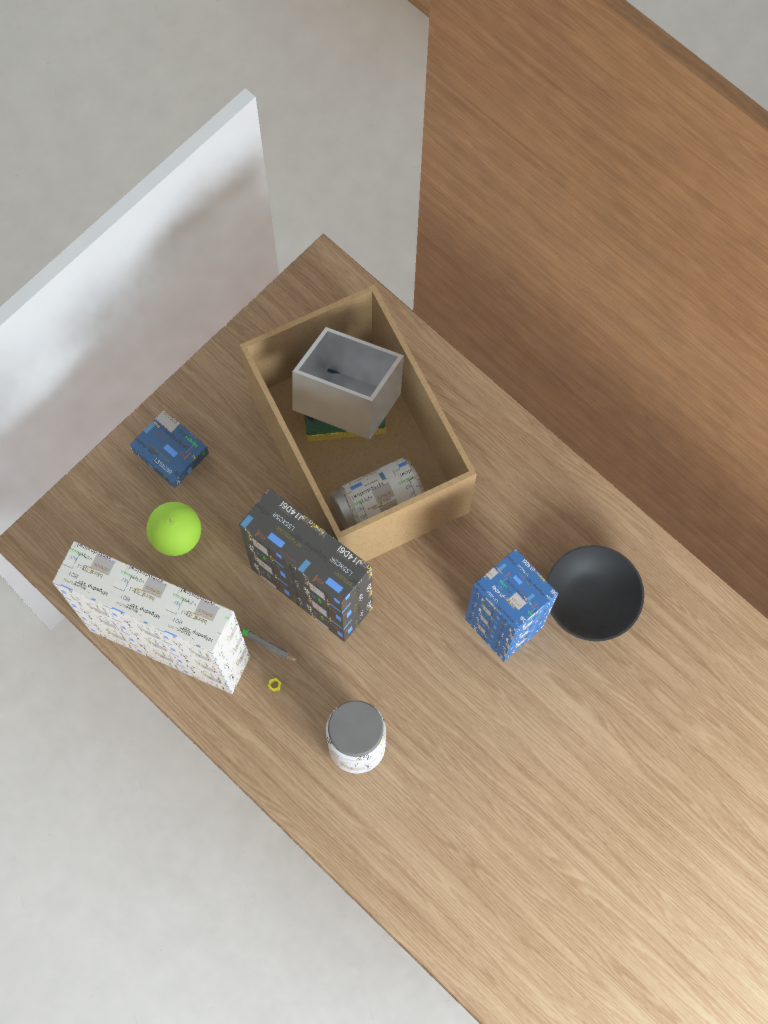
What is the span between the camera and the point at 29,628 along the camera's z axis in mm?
3052

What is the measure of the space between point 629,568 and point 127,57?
6.296 ft

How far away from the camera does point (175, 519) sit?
2.110 meters

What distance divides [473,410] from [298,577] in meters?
0.418

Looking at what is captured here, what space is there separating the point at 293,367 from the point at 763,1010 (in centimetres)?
106.3

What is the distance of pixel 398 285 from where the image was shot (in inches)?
128.96

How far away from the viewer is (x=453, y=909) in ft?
6.645

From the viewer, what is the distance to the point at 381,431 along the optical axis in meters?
2.205

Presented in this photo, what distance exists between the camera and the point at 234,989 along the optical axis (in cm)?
285.4

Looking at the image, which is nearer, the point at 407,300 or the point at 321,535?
the point at 321,535

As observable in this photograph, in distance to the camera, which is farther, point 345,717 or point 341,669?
point 341,669

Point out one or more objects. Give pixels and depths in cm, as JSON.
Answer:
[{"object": "bin", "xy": [348, 388], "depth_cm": 210.5}]

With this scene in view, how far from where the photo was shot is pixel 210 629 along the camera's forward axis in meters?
1.863

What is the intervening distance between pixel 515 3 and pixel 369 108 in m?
1.525

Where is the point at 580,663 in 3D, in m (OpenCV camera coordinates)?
(0.267, 0.206, 2.123)

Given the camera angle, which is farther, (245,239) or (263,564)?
(245,239)

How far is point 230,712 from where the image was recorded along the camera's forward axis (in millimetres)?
2100

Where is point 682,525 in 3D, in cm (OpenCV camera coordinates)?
(53.2, 2.4, 278.3)
